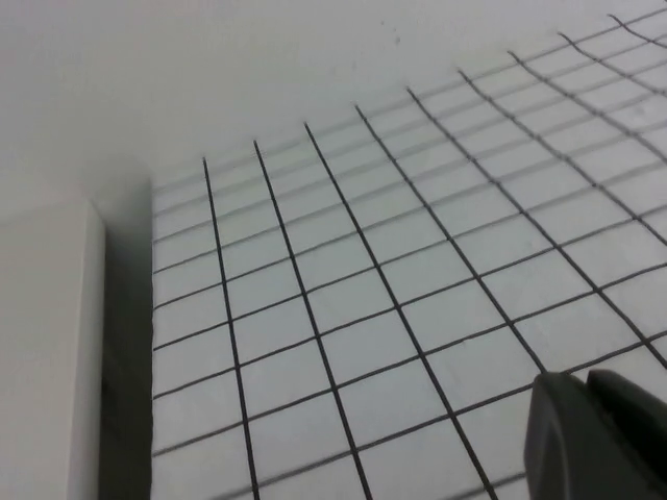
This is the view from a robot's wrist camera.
### Depth order question: does the spot at (174,186) come after the white block at (47,345) going away from the camera?
Options: No | Yes
Yes

### Has the spot at (87,245) got more than 1000 millimetres of space between it and the camera?
Options: Yes | No
No

### What depth does the camera see the spot at (191,450) at?
Options: 90 millimetres | 342 millimetres | 46 millimetres | 175 millimetres
342 millimetres

### Is the spot at (537,193) nearer than 190 millimetres to the camera or not?
Options: Yes | No
No

